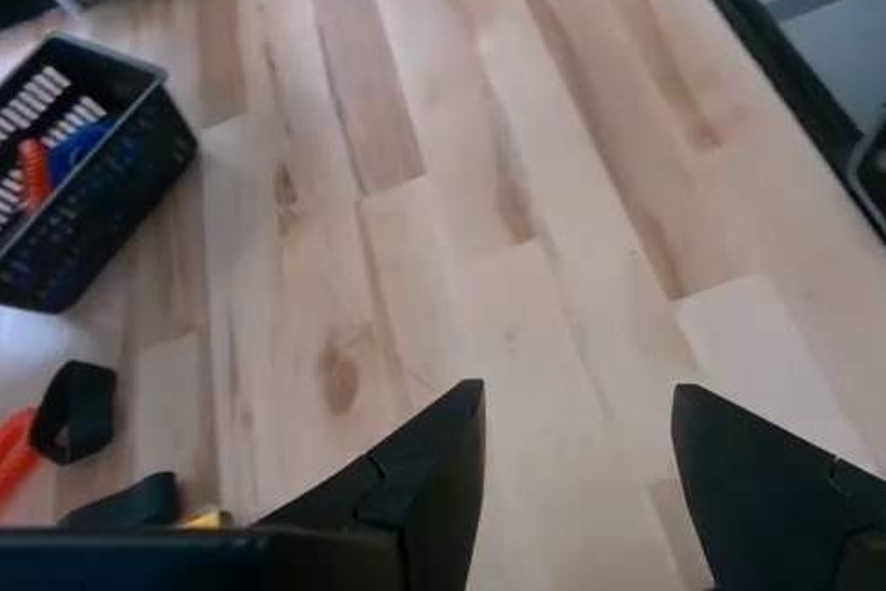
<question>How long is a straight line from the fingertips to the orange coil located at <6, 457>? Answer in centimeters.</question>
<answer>approx. 33.3 cm</answer>
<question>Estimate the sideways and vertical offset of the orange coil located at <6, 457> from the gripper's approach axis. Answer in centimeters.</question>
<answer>left 27.3 cm, down 11.2 cm</answer>
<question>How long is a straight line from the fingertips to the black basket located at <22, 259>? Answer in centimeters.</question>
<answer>approx. 32.5 cm</answer>
